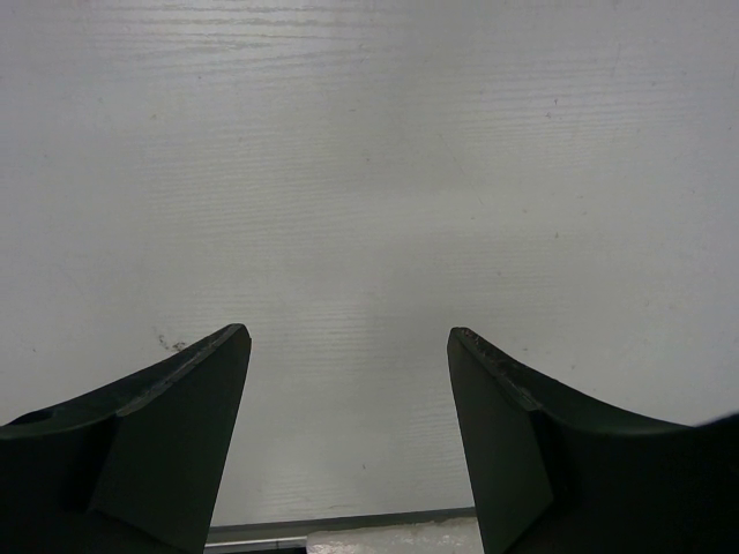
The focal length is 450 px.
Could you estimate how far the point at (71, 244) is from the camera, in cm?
The camera sees the point at (71, 244) at a depth of 24.5 cm.
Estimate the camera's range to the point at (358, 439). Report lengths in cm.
The estimated depth of the point at (358, 439) from the camera is 29.3 cm.
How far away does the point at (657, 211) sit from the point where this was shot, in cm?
The point at (657, 211) is at a depth of 26.0 cm.
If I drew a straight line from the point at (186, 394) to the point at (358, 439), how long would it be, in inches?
The 3D distance between the point at (186, 394) and the point at (358, 439) comes to 8.3 in.
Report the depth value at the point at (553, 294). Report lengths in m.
The camera is separated from the point at (553, 294) by 0.272 m.
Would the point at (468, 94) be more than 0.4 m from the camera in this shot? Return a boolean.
false
